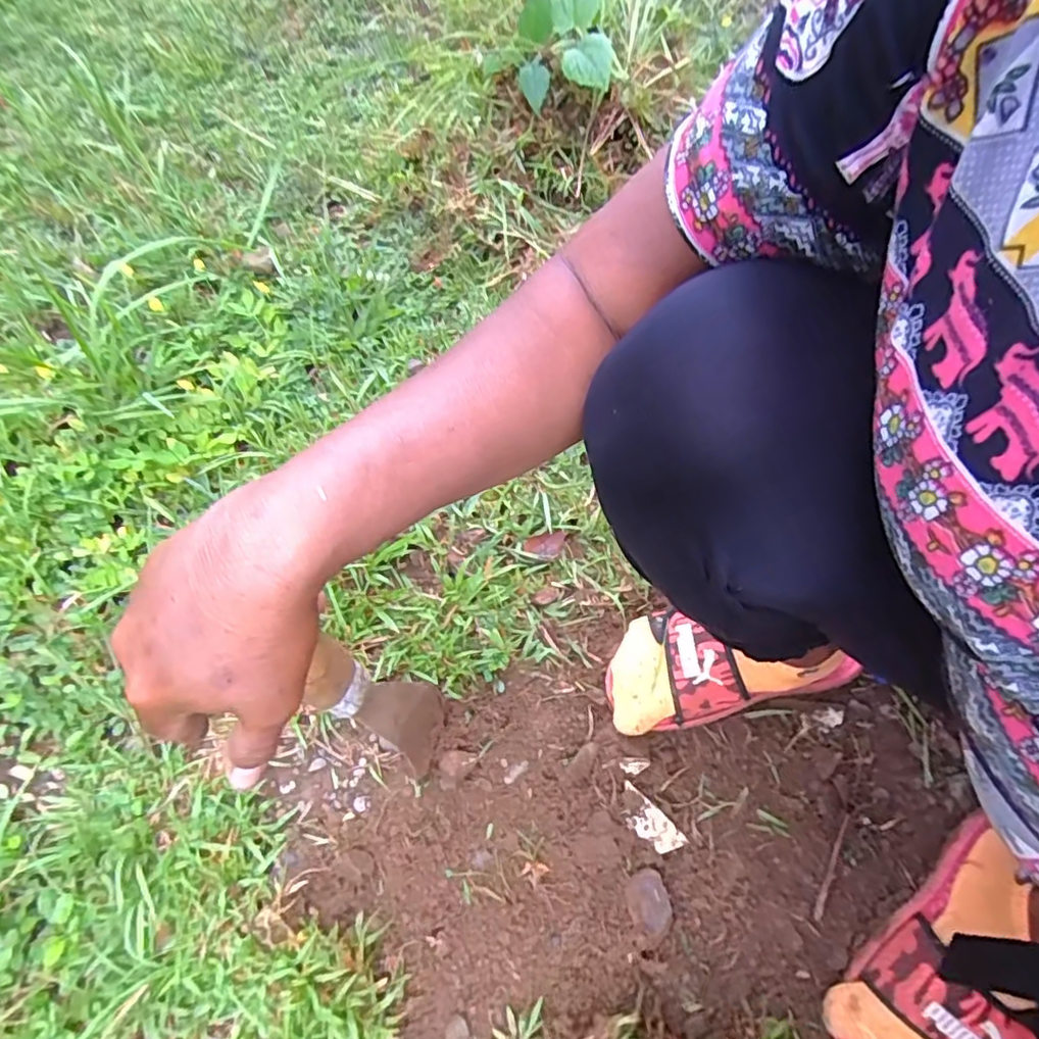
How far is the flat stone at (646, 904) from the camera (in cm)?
49.7
